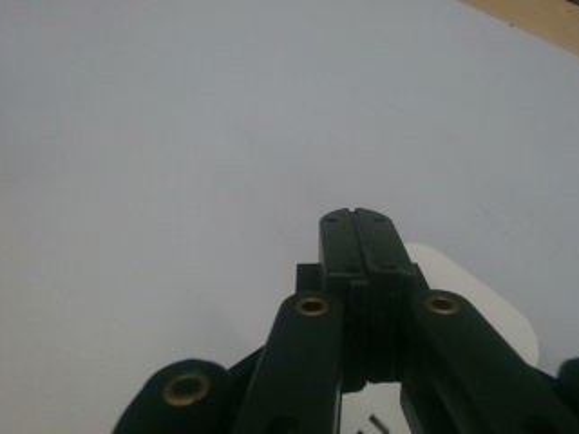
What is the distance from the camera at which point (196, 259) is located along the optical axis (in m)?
0.195

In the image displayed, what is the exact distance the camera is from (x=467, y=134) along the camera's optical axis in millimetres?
231

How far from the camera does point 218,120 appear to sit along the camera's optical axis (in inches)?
9.63

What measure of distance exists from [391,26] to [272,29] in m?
0.088

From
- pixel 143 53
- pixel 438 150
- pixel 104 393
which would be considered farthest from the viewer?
pixel 143 53

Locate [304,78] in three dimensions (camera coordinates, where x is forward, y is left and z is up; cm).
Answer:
(26.1, -1.1, 9.2)

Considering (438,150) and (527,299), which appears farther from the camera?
(438,150)

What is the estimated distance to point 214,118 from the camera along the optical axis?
24.6cm

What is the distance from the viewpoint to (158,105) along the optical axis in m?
0.254

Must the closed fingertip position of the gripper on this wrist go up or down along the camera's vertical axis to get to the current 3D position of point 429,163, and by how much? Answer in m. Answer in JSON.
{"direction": "up", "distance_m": 0.039}

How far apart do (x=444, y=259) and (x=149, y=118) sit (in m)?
0.193

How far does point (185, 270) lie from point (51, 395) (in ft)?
0.240

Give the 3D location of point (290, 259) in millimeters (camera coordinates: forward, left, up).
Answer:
(192, -1, -21)

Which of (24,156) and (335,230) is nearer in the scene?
(335,230)

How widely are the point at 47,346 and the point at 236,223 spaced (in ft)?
0.327

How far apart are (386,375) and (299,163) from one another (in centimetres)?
15.9

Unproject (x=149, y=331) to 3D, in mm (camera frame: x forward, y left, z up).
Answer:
(178, 62, -51)

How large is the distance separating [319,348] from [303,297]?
0.60 inches

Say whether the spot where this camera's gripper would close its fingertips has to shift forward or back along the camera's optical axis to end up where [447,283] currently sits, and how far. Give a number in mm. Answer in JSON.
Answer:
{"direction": "forward", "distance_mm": 40}

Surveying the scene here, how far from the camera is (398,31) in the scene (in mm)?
283

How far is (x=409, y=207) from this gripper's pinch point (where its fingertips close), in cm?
10.7

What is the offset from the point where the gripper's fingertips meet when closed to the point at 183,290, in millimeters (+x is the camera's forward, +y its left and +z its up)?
(75, 64, -26)

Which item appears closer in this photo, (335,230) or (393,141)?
(335,230)

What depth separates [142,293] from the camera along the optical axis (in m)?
0.187

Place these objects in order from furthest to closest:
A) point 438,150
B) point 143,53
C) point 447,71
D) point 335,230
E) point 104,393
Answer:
point 143,53
point 447,71
point 438,150
point 104,393
point 335,230

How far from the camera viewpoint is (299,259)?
192mm

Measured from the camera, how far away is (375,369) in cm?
7.7
